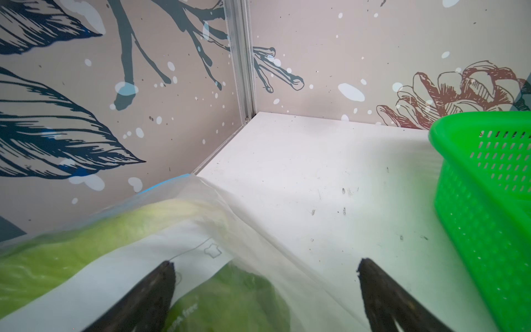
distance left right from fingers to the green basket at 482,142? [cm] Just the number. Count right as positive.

24.8

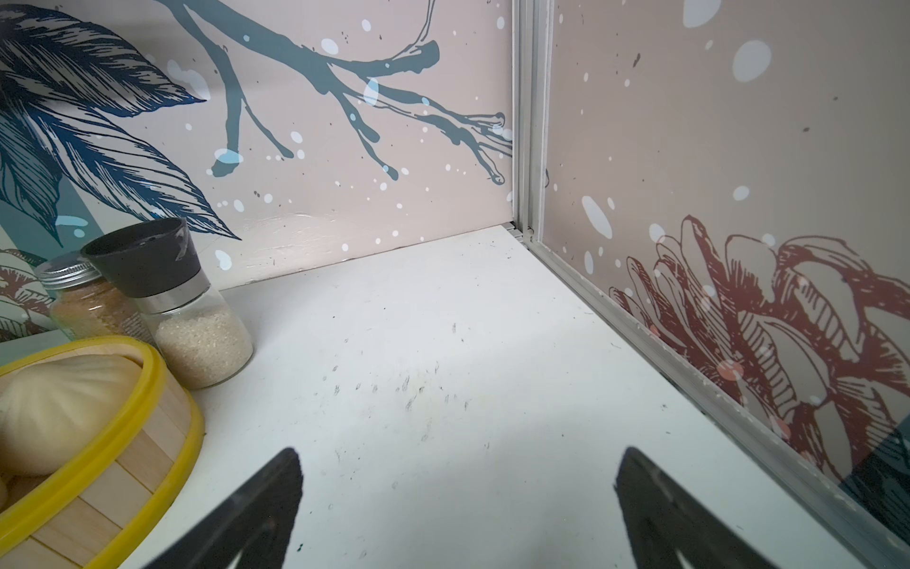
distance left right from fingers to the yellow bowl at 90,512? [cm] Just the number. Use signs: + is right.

-19.4

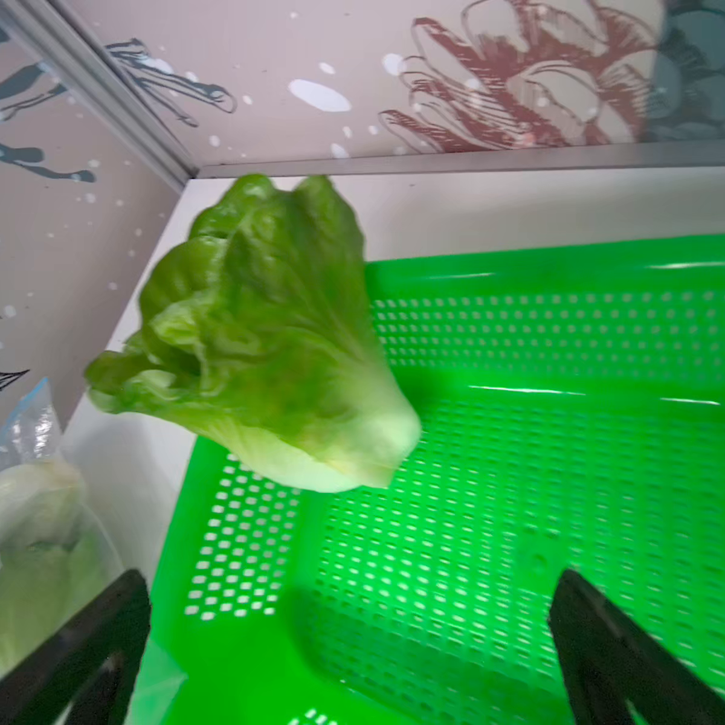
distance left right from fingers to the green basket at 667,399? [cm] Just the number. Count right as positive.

18.2

